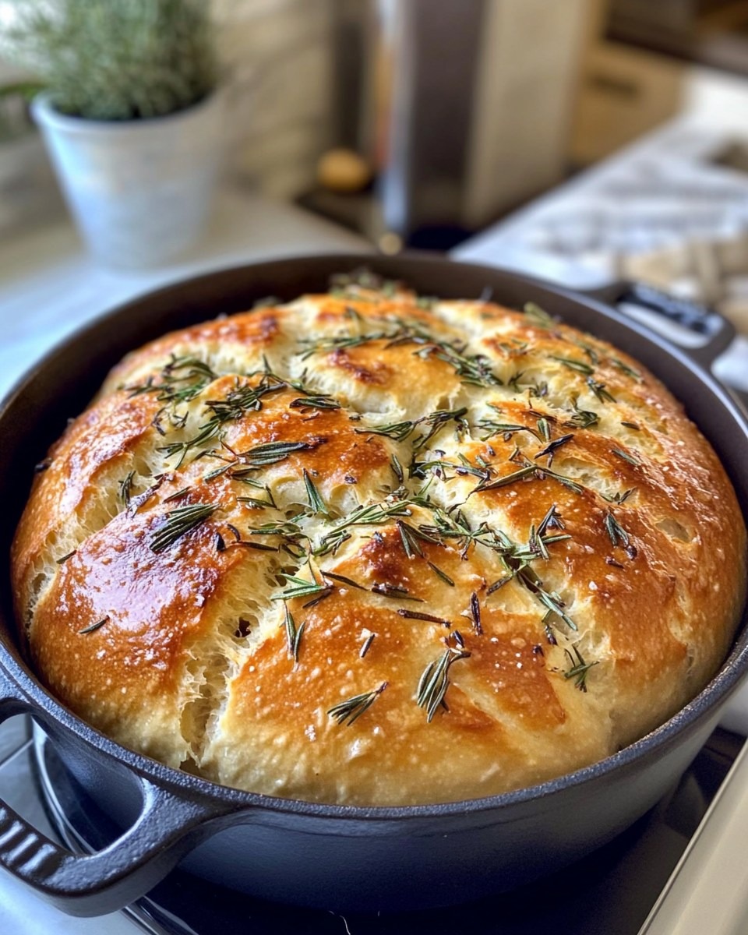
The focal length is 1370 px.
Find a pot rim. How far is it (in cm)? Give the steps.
Pixel: (115, 126)
Opposite edges: (34, 118), (221, 98)
Size in pixels = sqrt((221 - 34)**2 + (118 - 98)**2) = 188 px
Physical size ~ 10.8 cm
Distance = focal length * physical size / size in pixels = 1370 * 10.8 / 188 = 78.7 cm
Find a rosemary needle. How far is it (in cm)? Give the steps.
Pixel: (181, 523)
Opposite edges: (150, 545), (216, 503)
Size in pixels = sqrt((216 - 150)**2 + (545 - 503)**2) = 78 px
Physical size ~ 2.9 cm
Distance = focal length * physical size / size in pixels = 1370 * 2.9 / 78 = 50.9 cm
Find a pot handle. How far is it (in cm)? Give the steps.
Pixel: (676, 314)
Opposite edges: (584, 290), (730, 342)
Size in pixels = sqrt((730 - 584)**2 + (342 - 290)**2) = 155 px
Physical size ~ 7.5 cm
Distance = focal length * physical size / size in pixels = 1370 * 7.5 / 155 = 66.3 cm
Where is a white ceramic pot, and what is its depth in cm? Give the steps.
Pixel: (136, 178)
Opposite edges: (52, 160), (211, 192)
Size in pixels = sqrt((211 - 52)**2 + (192 - 160)**2) = 162 px
Physical size ~ 9.6 cm
Distance = focal length * physical size / size in pixels = 1370 * 9.6 / 162 = 81.2 cm
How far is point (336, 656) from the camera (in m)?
0.476
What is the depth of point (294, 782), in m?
0.468
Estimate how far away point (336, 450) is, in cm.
52.2
